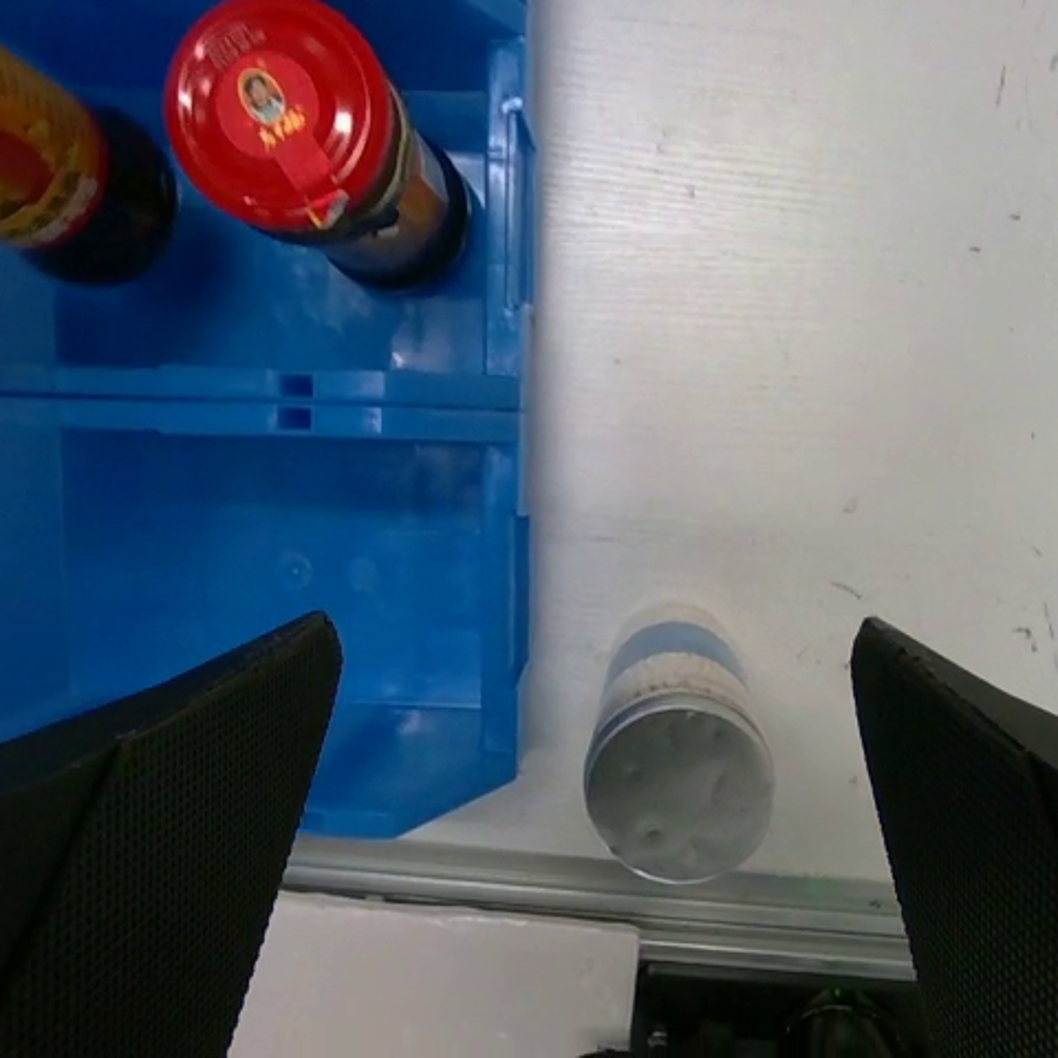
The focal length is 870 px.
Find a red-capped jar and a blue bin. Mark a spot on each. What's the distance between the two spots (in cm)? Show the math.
Red-capped jar: pixel (292, 133), depth ≈ 24.7 cm
Blue bin: pixel (316, 417), depth ≈ 28.4 cm
Offset in the image plane ≈ 7.7 cm
Depth offset = 28.4 − 24.7 = 3.7 cm
Total distance = √(offset in the image plane² + depth offset²) = √(7.7² + 3.7²) = 8.5 cm
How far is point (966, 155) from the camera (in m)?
0.374
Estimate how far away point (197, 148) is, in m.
0.249
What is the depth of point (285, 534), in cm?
40.2
